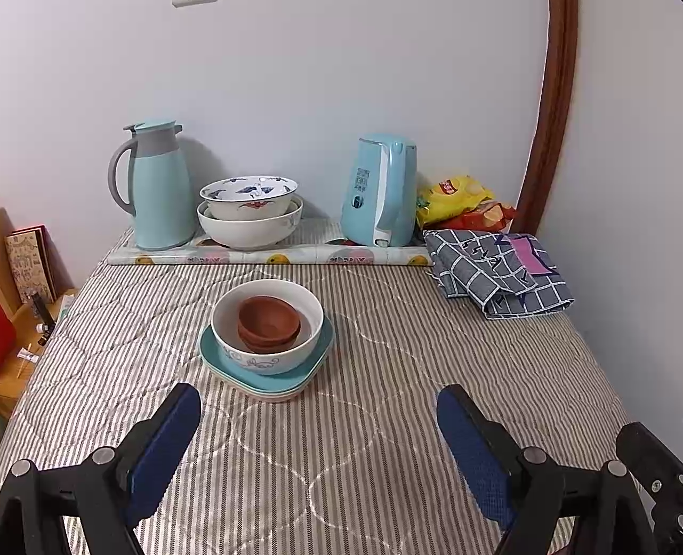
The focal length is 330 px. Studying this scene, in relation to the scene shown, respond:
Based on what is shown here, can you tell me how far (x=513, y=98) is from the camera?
623 millimetres

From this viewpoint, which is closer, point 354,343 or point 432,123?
point 354,343

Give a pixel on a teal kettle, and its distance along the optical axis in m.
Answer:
[380, 190], 0.553 m

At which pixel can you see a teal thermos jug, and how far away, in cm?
(157, 184), 50.1 cm

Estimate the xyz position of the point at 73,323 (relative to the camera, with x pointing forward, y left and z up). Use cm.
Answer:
(38.5, 42.0, -6.6)

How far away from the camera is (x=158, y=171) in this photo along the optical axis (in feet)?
1.618

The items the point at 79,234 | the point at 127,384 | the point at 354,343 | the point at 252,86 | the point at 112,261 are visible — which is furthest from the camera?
the point at 79,234

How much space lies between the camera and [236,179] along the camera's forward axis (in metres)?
0.635

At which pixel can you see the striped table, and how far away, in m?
[324,515], 0.242 m

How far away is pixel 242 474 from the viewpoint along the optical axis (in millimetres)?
266

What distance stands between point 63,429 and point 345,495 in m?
0.334

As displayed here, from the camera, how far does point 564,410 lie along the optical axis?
0.351 meters

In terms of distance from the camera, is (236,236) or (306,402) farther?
(236,236)

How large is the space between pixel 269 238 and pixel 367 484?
0.409 metres

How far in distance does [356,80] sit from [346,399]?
1.912ft

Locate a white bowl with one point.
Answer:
(266,352)

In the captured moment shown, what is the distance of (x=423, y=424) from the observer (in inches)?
13.07

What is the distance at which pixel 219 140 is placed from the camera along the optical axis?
23.70 inches

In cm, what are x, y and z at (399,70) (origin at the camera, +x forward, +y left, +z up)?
(57.4, -12.5, 43.0)

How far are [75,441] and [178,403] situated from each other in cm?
32.1

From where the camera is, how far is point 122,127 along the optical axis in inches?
21.02

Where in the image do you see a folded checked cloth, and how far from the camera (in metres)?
(500,272), 0.545 metres
